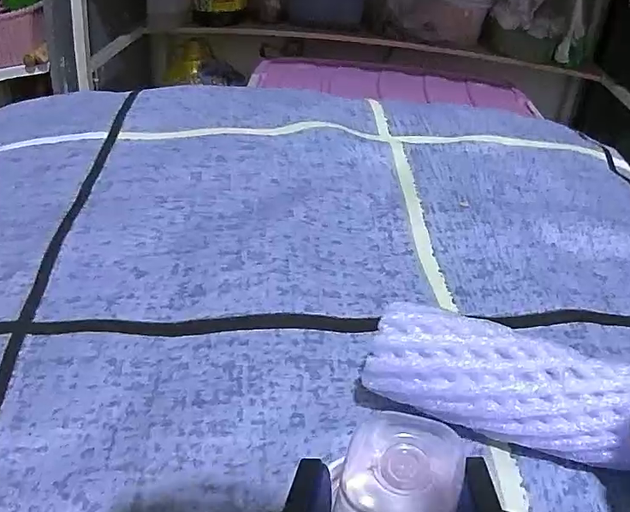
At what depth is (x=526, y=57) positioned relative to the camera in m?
0.987

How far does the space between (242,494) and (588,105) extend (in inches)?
48.51

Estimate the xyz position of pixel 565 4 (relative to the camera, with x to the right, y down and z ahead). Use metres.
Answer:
(0.487, -0.543, 0.914)

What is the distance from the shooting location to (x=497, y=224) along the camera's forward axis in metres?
0.239

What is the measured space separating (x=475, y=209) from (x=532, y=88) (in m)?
1.082

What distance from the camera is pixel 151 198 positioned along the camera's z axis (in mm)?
251

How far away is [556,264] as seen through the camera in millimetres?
223

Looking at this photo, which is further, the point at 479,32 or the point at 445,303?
the point at 479,32

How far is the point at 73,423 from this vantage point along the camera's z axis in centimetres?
15.1

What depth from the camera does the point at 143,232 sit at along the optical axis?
22.9 centimetres

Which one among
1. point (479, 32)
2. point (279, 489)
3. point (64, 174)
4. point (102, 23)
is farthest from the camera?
point (479, 32)

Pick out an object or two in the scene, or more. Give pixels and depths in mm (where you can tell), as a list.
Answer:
- white foam net sleeve (514,389)
- blue checked cloth (145,252): 219 mm

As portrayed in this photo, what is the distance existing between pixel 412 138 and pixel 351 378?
184 millimetres

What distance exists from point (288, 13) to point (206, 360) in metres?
0.996

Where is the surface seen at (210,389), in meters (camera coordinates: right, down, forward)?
(-0.035, 0.042, 0.164)

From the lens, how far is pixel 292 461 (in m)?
0.144

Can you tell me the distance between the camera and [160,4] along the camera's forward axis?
0.966 metres

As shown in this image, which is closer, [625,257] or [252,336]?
[252,336]
